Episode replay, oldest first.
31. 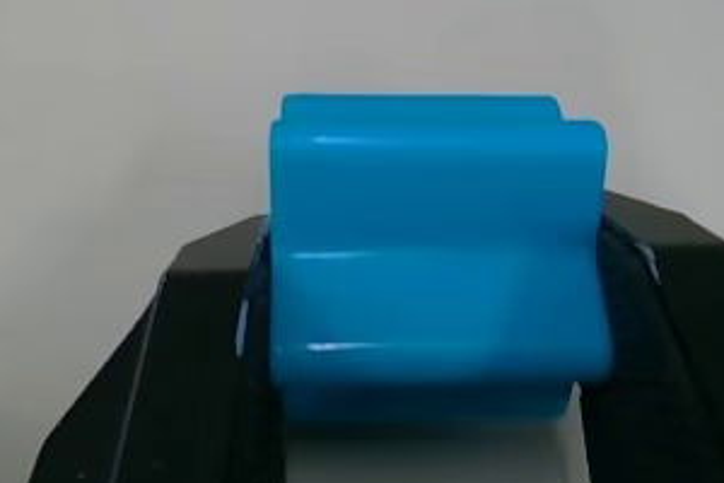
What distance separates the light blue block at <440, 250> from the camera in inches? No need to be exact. 3
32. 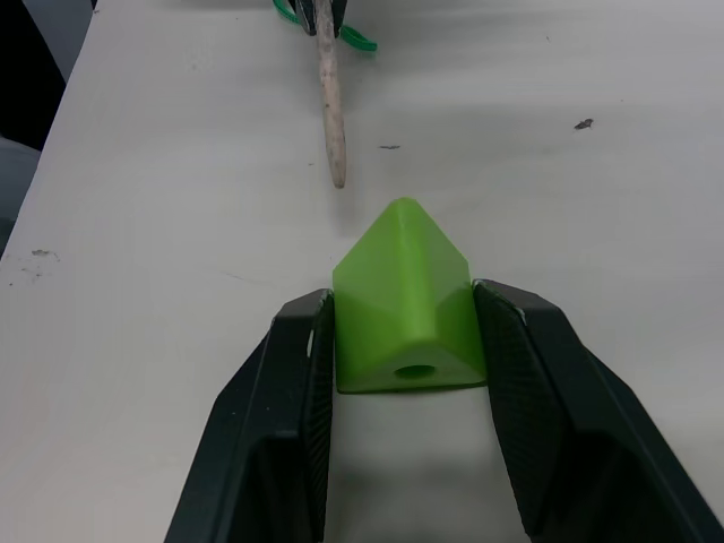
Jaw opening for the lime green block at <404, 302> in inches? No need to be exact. 1
